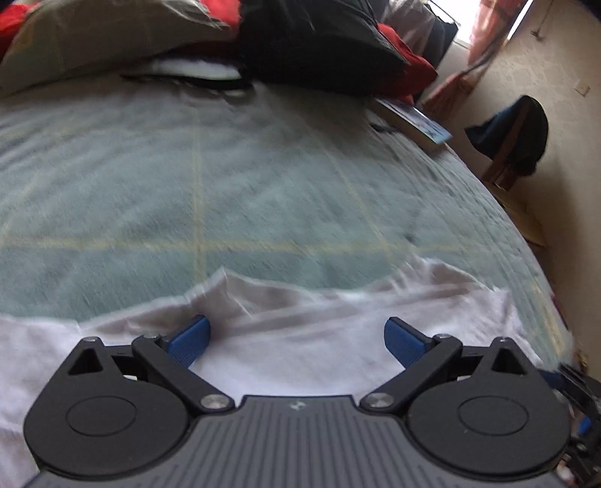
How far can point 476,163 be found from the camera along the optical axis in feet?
4.335

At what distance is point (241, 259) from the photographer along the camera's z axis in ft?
0.597

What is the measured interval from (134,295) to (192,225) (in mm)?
66

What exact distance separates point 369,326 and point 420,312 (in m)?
0.056

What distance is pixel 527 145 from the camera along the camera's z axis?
2.812 ft

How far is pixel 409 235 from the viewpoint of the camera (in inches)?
10.89

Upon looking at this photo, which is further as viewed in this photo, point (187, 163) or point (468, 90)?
point (468, 90)

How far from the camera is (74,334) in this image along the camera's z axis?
10.4 centimetres

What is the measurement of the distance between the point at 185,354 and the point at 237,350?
3.7 cm

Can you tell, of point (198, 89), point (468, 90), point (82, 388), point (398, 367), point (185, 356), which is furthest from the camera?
point (468, 90)

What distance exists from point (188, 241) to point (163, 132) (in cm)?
14.9

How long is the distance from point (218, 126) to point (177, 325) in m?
0.235

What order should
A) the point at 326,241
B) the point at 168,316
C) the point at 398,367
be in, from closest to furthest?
the point at 168,316, the point at 398,367, the point at 326,241

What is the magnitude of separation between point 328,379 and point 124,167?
22.1cm

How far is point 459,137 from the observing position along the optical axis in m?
1.515

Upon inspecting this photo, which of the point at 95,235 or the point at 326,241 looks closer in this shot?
the point at 95,235

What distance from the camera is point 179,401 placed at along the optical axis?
0.190 feet

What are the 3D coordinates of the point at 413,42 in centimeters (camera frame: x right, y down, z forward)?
(74.2, -135.5, 130.6)

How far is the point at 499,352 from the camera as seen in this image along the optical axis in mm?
77

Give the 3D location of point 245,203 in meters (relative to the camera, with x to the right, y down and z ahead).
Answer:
(-0.041, -0.040, 0.218)

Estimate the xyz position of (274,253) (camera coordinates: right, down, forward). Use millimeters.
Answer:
(-16, 0, 195)

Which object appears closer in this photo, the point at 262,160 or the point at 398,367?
the point at 398,367

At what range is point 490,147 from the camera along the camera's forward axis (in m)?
0.974
